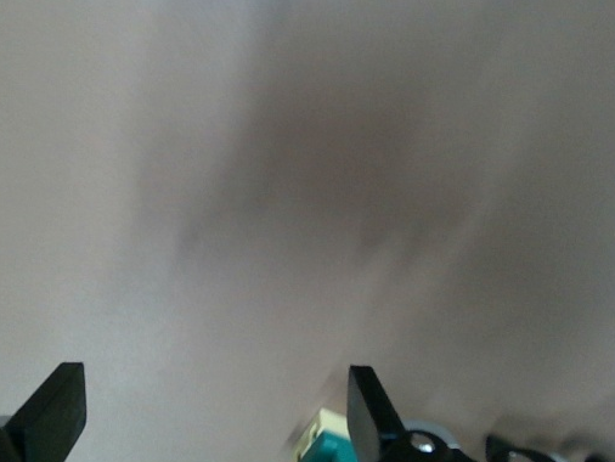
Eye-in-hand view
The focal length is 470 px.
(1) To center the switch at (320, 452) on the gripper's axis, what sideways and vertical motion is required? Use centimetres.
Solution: right 5.1 centimetres, then down 9.3 centimetres
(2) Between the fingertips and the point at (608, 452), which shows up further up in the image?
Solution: the fingertips
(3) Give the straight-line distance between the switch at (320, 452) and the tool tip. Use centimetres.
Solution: 14.3 centimetres
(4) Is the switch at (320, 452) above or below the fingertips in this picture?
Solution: below
